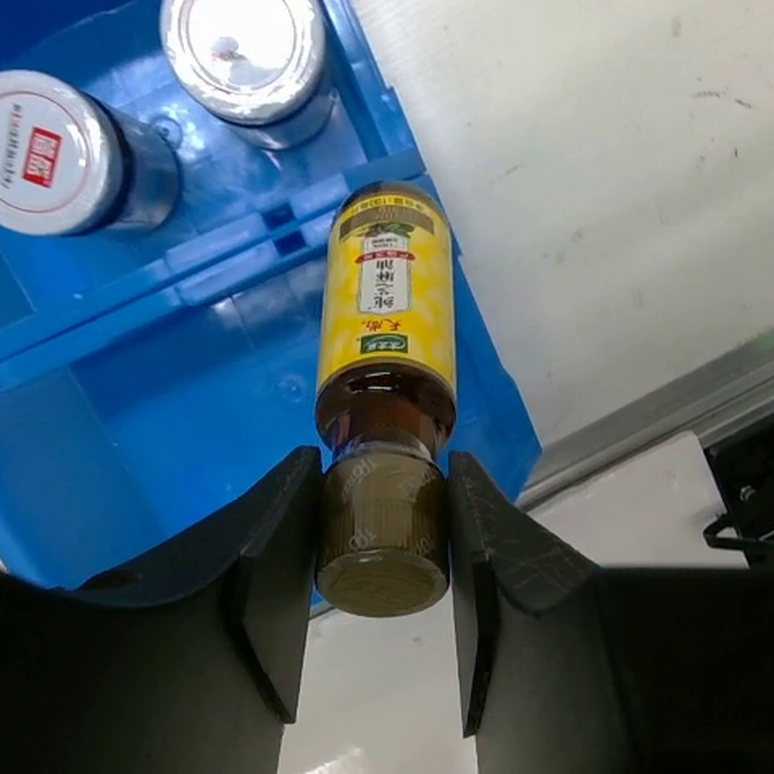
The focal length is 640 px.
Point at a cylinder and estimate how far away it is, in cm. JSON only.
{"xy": [52, 162], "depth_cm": 24.3}
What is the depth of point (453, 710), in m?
0.42
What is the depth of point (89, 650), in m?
0.05
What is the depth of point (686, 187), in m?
0.36
